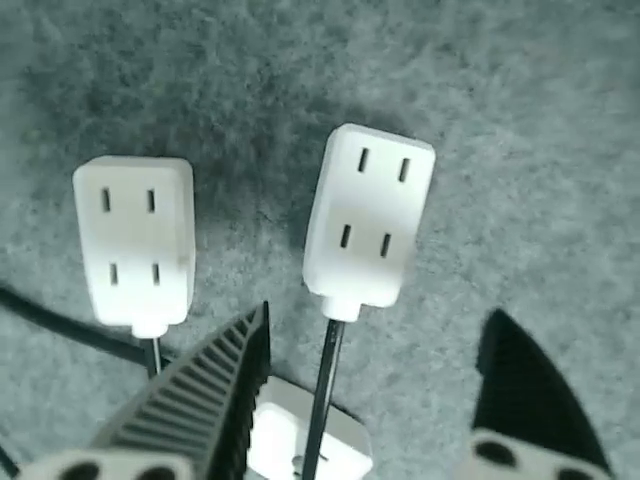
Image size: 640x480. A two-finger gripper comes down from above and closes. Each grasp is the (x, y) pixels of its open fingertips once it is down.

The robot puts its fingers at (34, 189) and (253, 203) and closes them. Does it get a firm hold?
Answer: Yes

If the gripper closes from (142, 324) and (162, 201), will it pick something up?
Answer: No

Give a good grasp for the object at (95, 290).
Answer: [[67, 243], [233, 243]]

